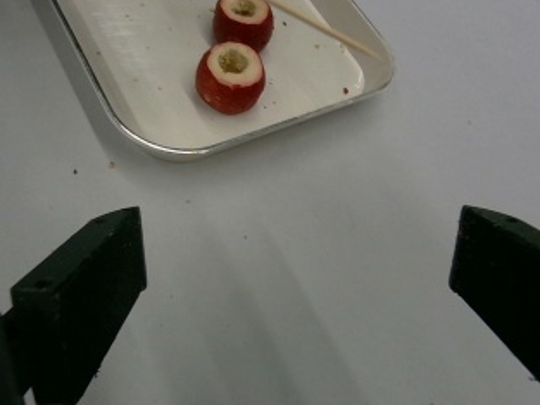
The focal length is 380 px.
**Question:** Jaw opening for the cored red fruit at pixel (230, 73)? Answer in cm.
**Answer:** 2.9 cm

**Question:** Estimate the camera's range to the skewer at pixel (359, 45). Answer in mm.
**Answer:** 212 mm

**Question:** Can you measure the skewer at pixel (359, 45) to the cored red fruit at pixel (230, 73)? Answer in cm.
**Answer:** 8.9 cm

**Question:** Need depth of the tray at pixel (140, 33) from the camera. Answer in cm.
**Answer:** 17.9 cm

